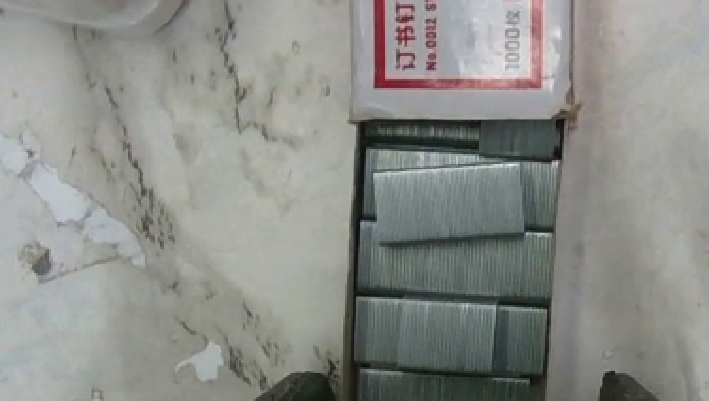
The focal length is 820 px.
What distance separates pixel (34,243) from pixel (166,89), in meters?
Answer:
~0.039m
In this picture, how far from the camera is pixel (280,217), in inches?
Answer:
Looks like 6.2in.
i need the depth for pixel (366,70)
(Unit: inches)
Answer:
It's roughly 5.5in from the lens.
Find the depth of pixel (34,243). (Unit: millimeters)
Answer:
167mm or so.
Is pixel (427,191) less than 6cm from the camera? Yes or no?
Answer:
no
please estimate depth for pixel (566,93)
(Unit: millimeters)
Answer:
Close to 131mm.
